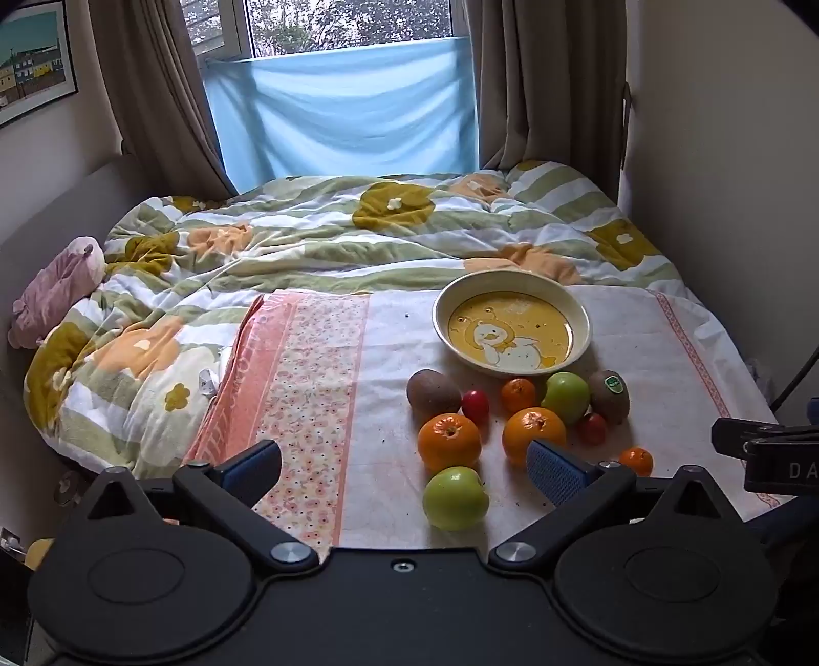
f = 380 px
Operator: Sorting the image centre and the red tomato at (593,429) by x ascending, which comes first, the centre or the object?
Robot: The centre
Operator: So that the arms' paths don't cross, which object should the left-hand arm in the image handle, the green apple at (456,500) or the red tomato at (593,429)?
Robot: The green apple
